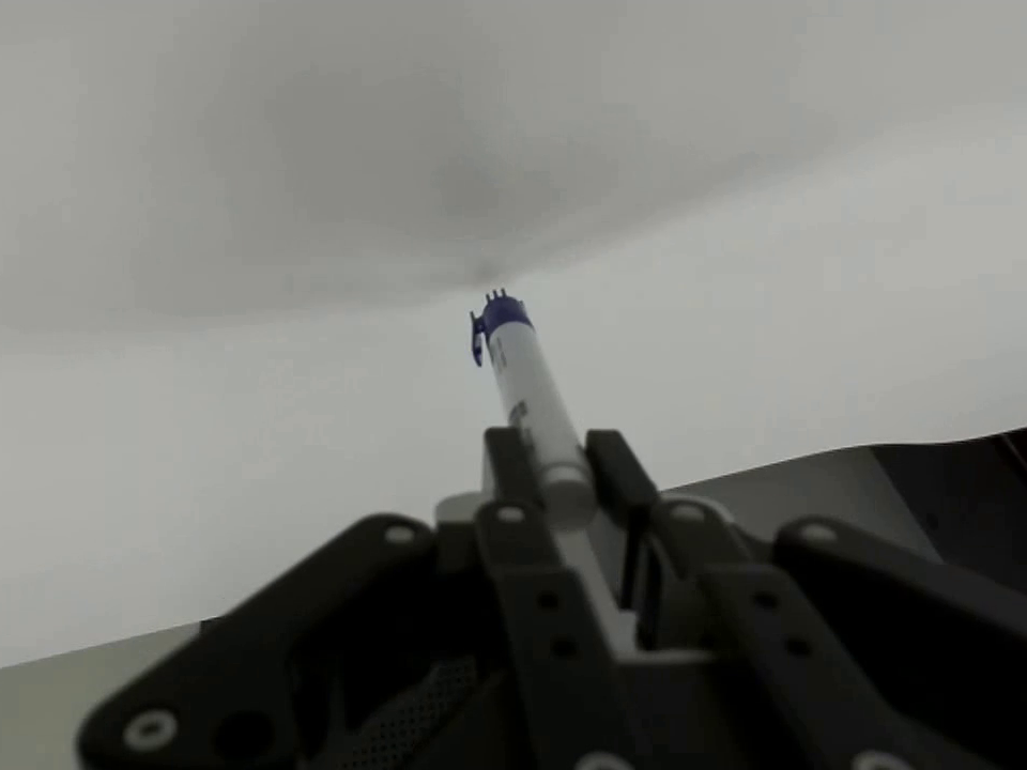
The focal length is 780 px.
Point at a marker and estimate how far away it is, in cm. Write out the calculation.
Location: (529, 394)
Edges: (508, 420), (561, 399)
Size in the image = √((561 − 508)² + (420 − 399)²) = 57 px
Physical size ≈ 1.4 cm
Distance = focal length × physical size / size in the image = 780 × 1.4 / 57 = 19.2 cm
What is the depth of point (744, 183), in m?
0.270
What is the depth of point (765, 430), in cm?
40.8
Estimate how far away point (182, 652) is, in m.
0.095
